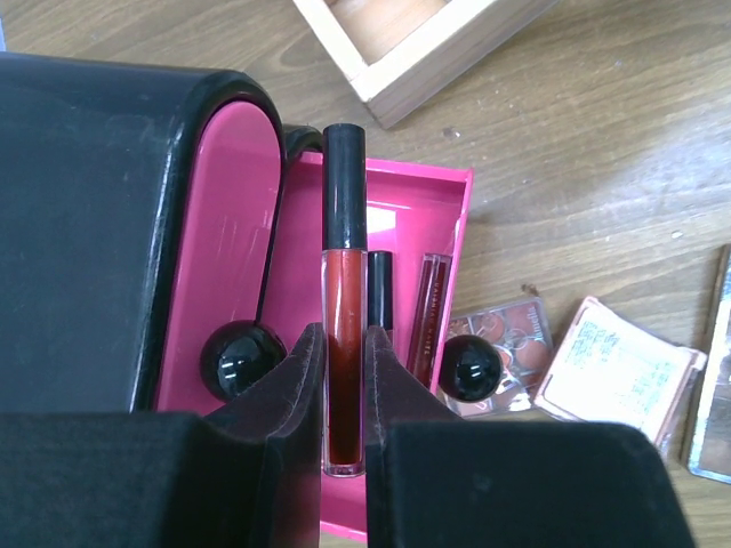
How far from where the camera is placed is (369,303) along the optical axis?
210 mm

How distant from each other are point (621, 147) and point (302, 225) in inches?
7.57

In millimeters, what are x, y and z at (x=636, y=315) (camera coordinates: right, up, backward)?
(157, -21, -259)

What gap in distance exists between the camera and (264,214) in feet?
0.575

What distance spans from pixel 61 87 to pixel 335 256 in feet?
0.356

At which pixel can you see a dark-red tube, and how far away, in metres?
(343, 285), 0.129 metres

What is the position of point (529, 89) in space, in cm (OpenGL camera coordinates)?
(10.0, 11.8, -27.5)

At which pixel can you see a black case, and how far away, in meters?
[80, 228], 0.137 meters

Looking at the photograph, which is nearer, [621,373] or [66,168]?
[66,168]

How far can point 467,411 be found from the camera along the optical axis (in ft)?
0.923

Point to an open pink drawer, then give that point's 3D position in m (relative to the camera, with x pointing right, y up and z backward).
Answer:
(423, 194), at (0.026, 0.041, -0.215)

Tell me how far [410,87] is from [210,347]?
0.192 meters

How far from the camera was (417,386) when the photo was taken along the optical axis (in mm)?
93

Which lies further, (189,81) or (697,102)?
(697,102)

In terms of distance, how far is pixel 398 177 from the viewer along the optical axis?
20.1 centimetres

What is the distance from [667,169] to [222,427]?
0.282m

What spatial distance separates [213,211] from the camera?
145 millimetres

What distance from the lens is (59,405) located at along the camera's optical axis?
13.9 cm

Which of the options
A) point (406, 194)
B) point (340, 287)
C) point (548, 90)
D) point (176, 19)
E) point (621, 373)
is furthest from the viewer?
point (176, 19)

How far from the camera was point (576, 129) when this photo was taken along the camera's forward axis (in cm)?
26.7
